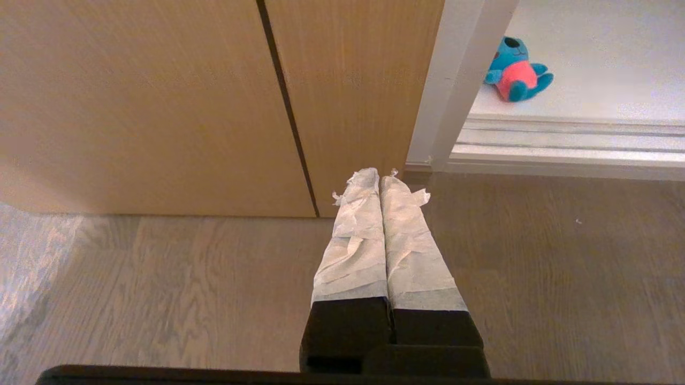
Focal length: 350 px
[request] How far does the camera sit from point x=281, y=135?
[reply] Looks like 19.1 in.
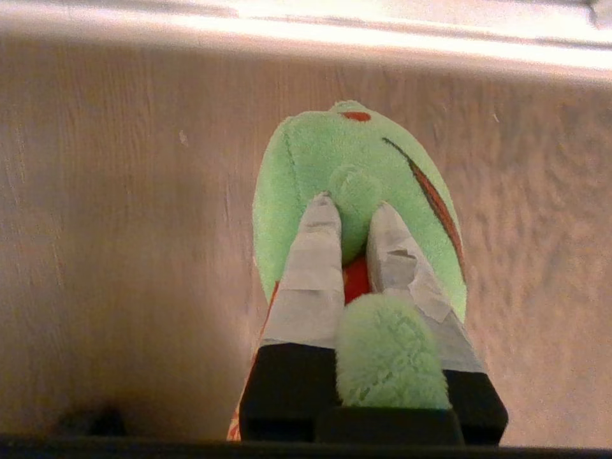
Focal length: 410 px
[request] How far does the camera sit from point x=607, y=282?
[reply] Looks like 23.1 in.
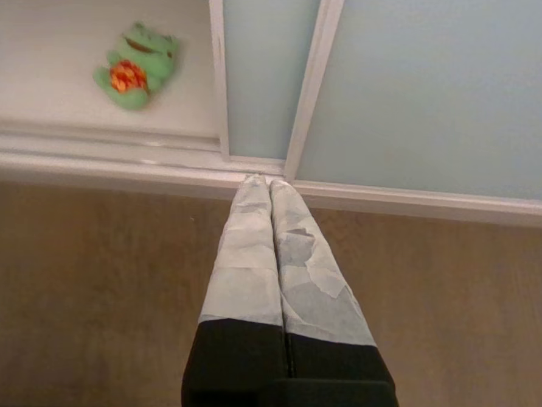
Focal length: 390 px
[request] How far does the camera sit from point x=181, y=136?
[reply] Looks like 31.4 in.
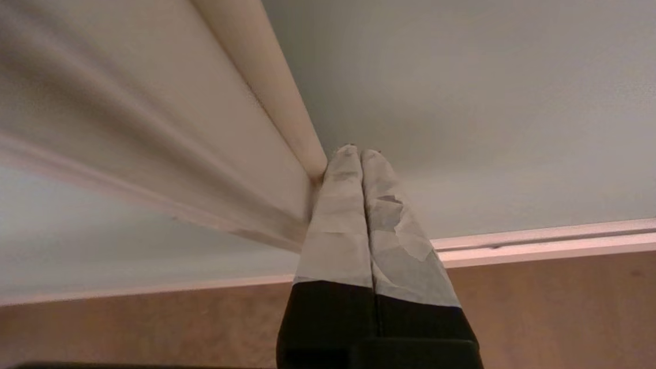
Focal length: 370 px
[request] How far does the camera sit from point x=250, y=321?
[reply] Looks like 31.2 in.
